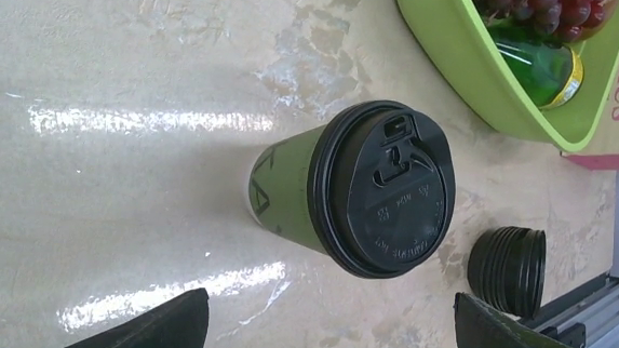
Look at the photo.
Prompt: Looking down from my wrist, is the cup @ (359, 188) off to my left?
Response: no

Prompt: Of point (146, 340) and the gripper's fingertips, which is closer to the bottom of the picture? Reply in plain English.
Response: Point (146, 340) is closer to the bottom edge than the gripper's fingertips.

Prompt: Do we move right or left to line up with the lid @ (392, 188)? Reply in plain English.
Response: Right, I think.

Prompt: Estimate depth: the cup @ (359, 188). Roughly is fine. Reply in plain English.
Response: The cup @ (359, 188) sits about 7 inches away.

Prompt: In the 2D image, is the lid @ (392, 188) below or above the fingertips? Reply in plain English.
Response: In the 2D image, the lid @ (392, 188) is above the fingertips.

